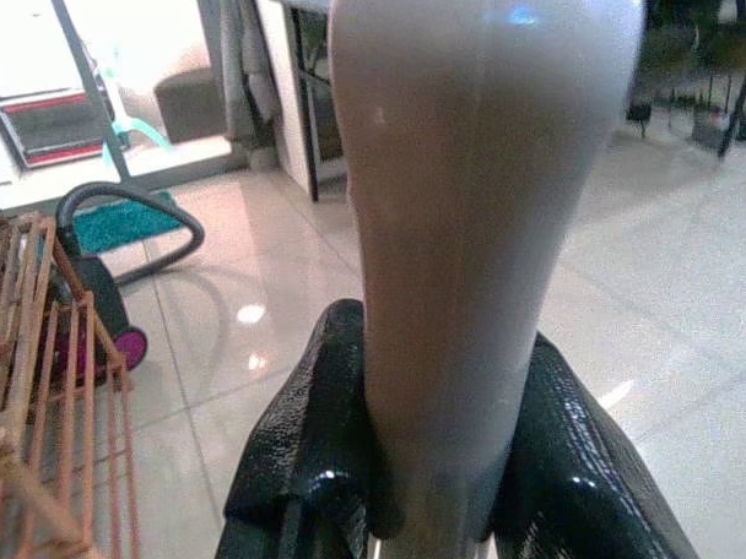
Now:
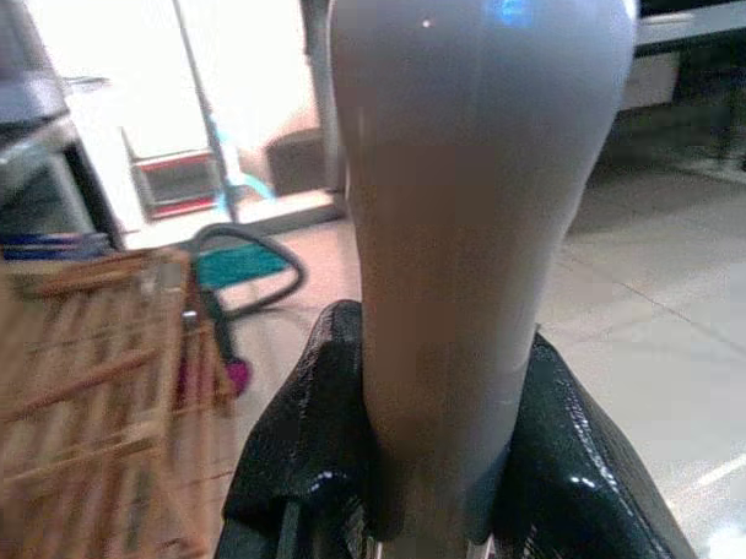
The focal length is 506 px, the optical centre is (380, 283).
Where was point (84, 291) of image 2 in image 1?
out of view
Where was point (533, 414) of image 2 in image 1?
on the gripper
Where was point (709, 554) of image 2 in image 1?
hidden
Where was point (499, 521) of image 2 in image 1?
on the gripper
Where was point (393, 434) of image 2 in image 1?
on the gripper
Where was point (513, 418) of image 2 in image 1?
on the gripper
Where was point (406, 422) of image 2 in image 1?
on the gripper
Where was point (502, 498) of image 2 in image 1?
on the gripper
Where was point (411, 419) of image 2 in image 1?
on the gripper
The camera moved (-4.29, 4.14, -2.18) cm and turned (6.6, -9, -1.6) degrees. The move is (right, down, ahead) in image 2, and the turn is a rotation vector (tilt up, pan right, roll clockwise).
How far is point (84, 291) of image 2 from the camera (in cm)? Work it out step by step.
In image 1: out of view, so can't triangulate
Depth by eye ≈ 86.7 cm
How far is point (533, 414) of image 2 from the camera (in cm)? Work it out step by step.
In image 1: it moves with the camera, so can't triangulate
Depth by eye ≈ 6.5 cm
